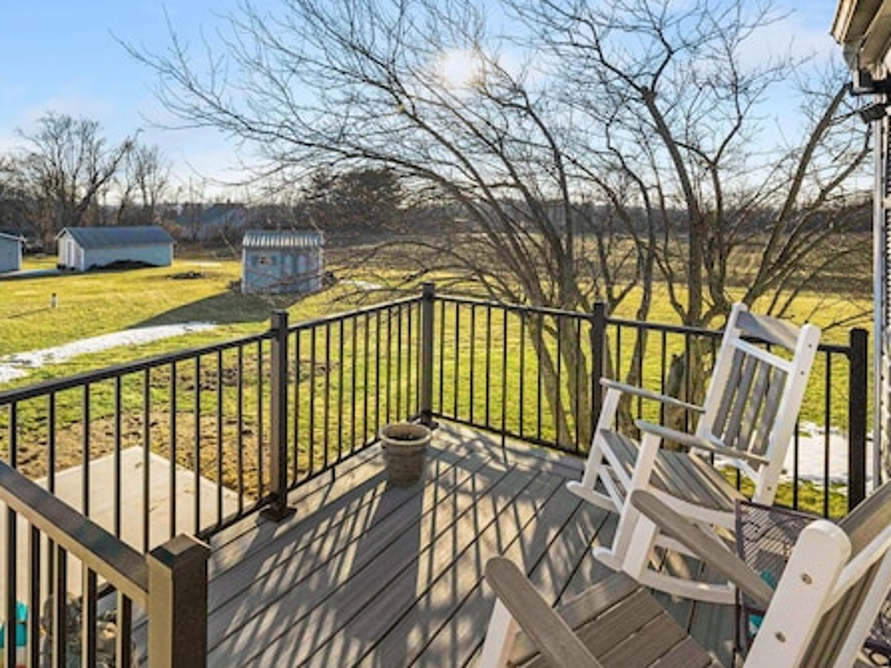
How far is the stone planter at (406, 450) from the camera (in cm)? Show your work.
Edges: (405, 421), (405, 487)
Physical size ~ 36.4 cm
Size in the image = 487 - 421 = 66 px
Focal length ~ 610 px
Depth = focal length * physical size / size in the image = 610 * 36.4 / 66 = 336.4 cm
